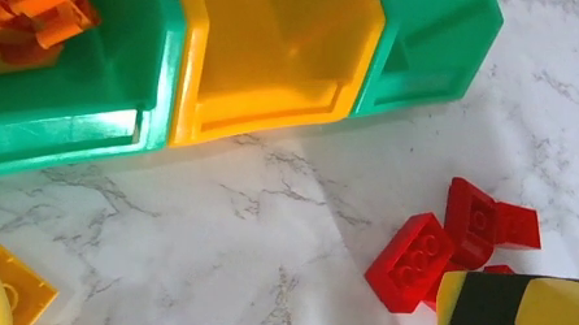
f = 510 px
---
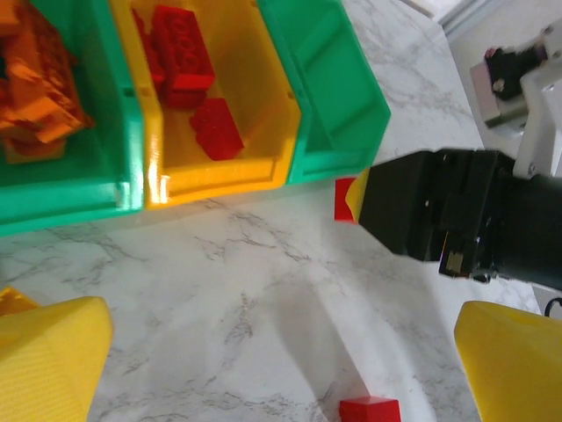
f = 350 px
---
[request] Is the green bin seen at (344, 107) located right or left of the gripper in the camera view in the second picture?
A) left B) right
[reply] B
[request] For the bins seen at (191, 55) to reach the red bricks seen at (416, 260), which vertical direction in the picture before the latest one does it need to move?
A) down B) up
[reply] A
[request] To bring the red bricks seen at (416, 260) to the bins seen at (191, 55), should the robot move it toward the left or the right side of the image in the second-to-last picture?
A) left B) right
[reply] A
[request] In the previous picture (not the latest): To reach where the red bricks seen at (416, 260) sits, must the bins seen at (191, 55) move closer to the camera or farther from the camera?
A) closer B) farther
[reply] B
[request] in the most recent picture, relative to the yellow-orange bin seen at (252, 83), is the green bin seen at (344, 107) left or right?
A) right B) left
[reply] A
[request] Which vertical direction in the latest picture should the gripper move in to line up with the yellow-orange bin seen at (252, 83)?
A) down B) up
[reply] B
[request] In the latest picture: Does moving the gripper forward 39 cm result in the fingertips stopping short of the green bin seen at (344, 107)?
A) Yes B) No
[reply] B
